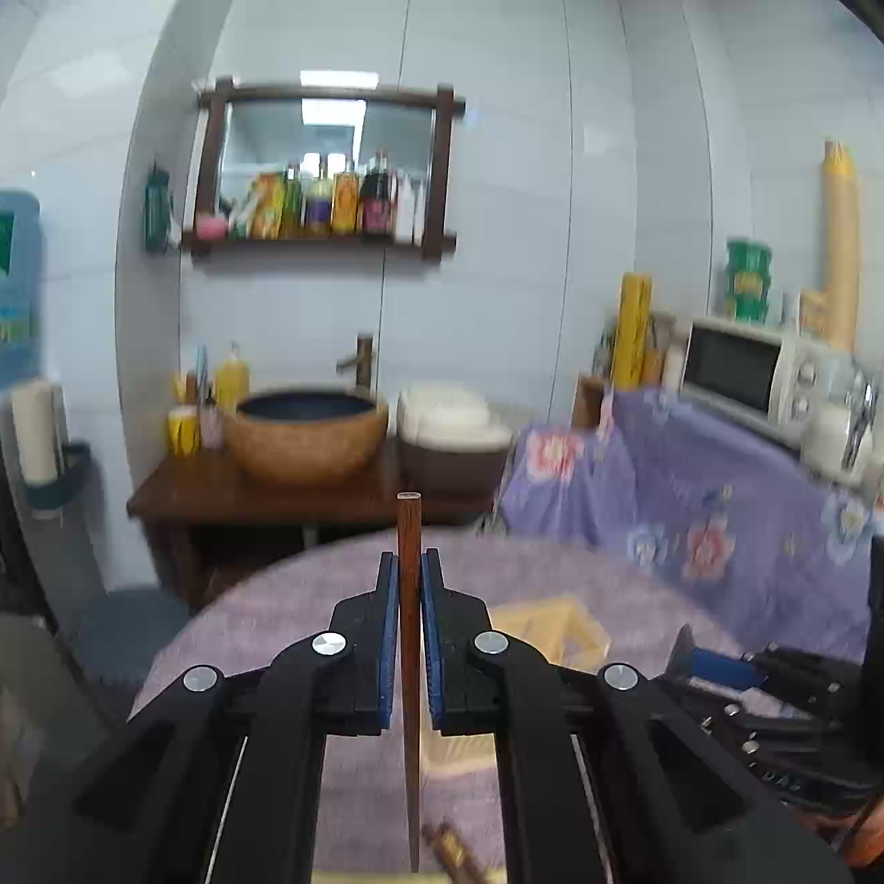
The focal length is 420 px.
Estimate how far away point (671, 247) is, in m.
1.041
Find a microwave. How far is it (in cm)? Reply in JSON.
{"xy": [761, 375], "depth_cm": 71.0}
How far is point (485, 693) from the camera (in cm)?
7.0
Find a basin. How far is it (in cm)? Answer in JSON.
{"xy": [300, 434], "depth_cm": 78.5}
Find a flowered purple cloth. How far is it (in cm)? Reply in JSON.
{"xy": [678, 492], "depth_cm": 88.3}
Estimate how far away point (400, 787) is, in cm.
29.2
